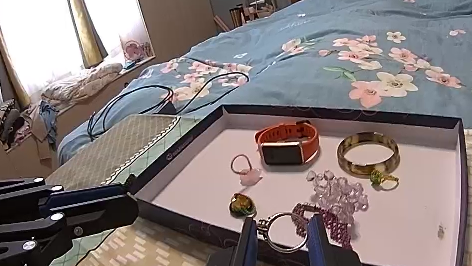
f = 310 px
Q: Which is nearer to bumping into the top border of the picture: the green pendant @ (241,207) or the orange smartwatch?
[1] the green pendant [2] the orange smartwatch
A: 2
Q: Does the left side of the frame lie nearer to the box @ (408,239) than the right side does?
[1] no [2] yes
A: 1
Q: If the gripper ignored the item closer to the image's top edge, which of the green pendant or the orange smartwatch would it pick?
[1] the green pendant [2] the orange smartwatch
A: 1
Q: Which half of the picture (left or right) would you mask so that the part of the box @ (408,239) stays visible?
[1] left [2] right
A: 1
